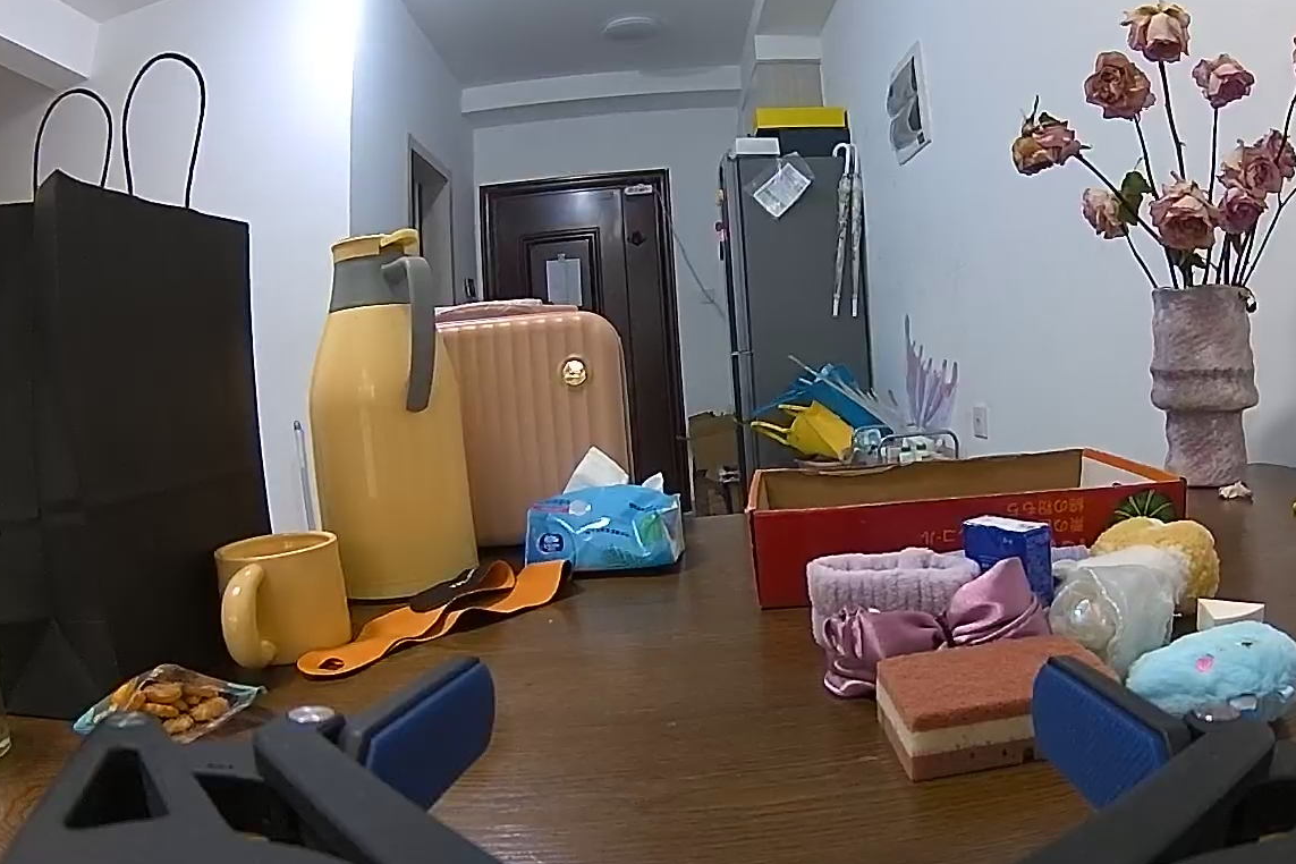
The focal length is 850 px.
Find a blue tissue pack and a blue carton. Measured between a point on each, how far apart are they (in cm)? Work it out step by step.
Blue tissue pack: pixel (602, 530), depth ≈ 71.3 cm
Blue carton: pixel (993, 540), depth ≈ 46.2 cm
Offset in the image plane ≈ 26.8 cm
Depth offset = 71.3 − 46.2 = 25.1 cm
Straight-line distance = √(offset in the image plane² + depth offset²) = √(26.8² + 25.1²) = 36.7 cm
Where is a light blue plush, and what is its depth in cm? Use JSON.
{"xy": [1245, 662], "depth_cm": 31.7}
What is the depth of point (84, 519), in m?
0.361
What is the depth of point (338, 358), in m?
0.637
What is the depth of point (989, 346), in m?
2.194
